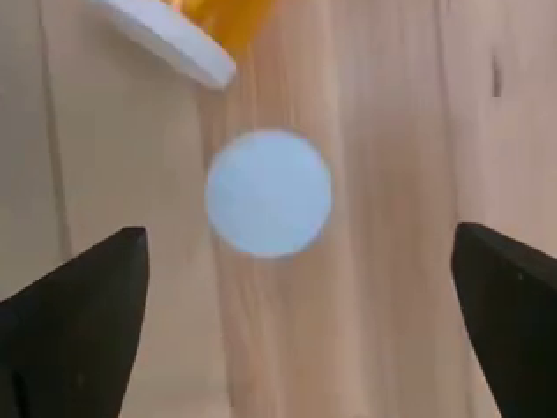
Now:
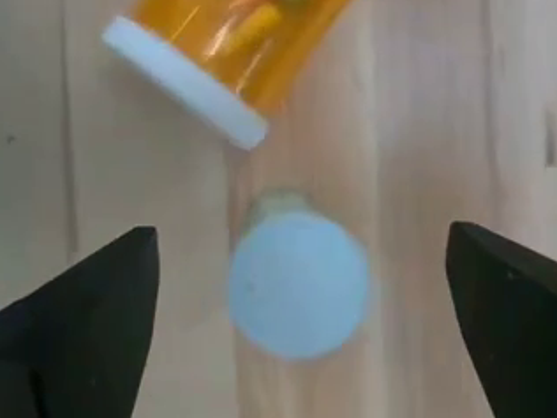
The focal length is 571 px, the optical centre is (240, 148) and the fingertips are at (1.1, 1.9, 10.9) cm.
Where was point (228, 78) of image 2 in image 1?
[198, 19]
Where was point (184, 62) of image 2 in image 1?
[156, 3]
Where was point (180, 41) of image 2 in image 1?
out of view
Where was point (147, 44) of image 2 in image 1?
out of view
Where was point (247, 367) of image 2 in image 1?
[227, 290]
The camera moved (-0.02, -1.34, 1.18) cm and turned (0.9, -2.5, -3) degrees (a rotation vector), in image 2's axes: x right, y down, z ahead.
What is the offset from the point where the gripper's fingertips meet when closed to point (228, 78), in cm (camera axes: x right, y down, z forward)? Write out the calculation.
Same point in image 1: (198, 19)
Lens distortion: small
Without the rotation = (198, 19) rotated by (-0.9, 2.5, 3) degrees = (230, 27)
Parallax in y = 27 − 78 = -51 px
Pixels from centre = 27 − 148 = -121 px
Depth = (focal length × move down − pixels from centre × move ahead) / parallax = (571 × (-1.34) − (-121) × 1.18) / (-51) = (-765.14 − (-142.78)) / (-51) = -622.36 / (-51) = 12.2 cm
Right of the camera = (x − centre x) × depth / focal length = (228 − 240) × 12.2 / 571 = -0.3 cm
Down from the camera = (y − centre y) × depth / focal length = (78 − 148) × 12.2 / 571 = -1.5 cm
From the fingertips = (right, down, depth) − fingertips = (-0.3, -1.5, 12.2) − (1.1, 1.9, 10.9) = (-1.4, -3.4, 1.3) cm
Between the fingers? no
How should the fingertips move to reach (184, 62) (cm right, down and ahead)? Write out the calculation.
Same point in image 1: (156, 3)
Lens distortion: small
Without the rotation = (156, 3) rotated by (-0.9, 2.5, 3) degrees = (189, 10)
Parallax in y = 10 − 62 = -52 px
Pixels from centre = 10 − 148 = -138 px
Depth = (focal length × move down − pixels from centre × move ahead) / parallax = (571 × (-1.34) − (-138) × 1.18) / (-52) = (-765.14 − (-162.84)) / (-52) = -602.3 / (-52) = 11.6 cm
Right of the camera = (x − centre x) × depth / focal length = (184 − 240) × 11.6 / 571 = -1.1 cm
Down from the camera = (y − centre y) × depth / focal length = (62 − 148) × 11.6 / 571 = -1.7 cm
From the fingertips = (right, down, depth) − fingertips = (-1.1, -1.7, 11.6) − (1.1, 1.9, 10.9) = (-2.2, -3.6, 0.7) cm
Between the fingers? no
